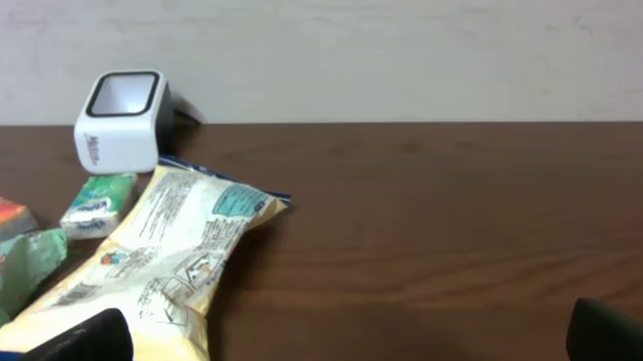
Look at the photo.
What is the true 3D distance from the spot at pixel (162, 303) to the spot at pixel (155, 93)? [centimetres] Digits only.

31.5

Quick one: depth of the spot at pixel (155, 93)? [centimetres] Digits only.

50.6

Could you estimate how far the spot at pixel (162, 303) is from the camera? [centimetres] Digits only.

26.3

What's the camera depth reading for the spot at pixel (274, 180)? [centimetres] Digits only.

48.0

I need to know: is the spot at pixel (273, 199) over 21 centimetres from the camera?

yes

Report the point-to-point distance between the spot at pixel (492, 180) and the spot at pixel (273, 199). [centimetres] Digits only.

24.9

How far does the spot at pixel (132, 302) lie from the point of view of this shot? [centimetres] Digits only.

26.5

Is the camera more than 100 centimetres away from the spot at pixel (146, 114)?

no

